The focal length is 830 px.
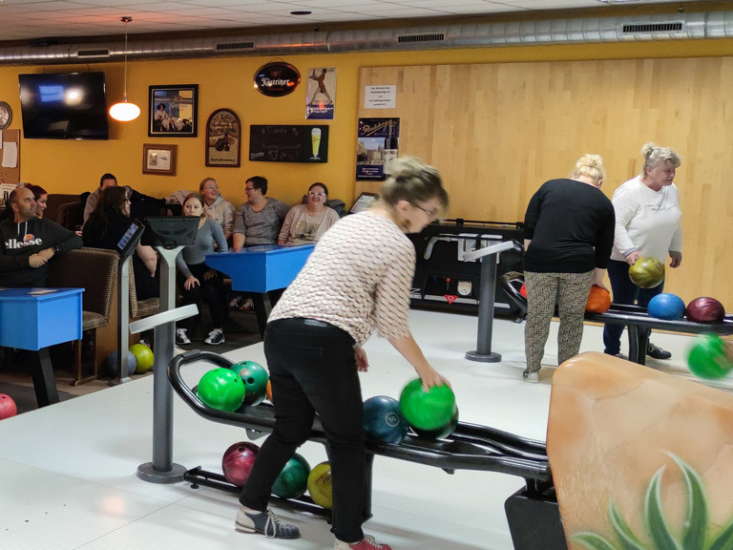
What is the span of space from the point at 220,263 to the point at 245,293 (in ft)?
4.97

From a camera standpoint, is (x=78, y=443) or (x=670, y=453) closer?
(x=670, y=453)

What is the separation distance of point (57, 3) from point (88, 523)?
6792 mm

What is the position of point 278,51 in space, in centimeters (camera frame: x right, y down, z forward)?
(-99, -251, 933)

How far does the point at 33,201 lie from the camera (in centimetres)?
548

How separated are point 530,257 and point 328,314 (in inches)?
112

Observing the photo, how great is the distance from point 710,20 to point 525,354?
3.48 metres

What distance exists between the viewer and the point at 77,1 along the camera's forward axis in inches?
328

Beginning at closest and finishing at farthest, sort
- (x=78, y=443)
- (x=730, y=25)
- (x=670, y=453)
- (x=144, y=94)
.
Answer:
(x=670, y=453) < (x=78, y=443) < (x=730, y=25) < (x=144, y=94)

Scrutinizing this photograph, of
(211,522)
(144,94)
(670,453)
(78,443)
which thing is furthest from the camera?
(144,94)

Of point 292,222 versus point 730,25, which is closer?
point 730,25

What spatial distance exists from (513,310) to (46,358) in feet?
13.7

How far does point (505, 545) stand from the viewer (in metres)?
3.12

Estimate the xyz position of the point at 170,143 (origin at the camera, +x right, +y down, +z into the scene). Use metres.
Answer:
(-2.49, -1.66, 10.55)

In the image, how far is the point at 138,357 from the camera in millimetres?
5645

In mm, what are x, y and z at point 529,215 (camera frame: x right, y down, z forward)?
(1044, -383, 5344)

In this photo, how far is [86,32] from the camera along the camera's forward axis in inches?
419

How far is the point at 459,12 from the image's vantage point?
8312mm

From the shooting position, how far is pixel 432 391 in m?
2.96

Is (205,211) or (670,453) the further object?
(205,211)

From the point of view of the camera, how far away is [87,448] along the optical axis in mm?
3996

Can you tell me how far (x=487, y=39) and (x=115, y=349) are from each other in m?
4.73

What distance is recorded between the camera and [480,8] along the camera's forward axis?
7895mm
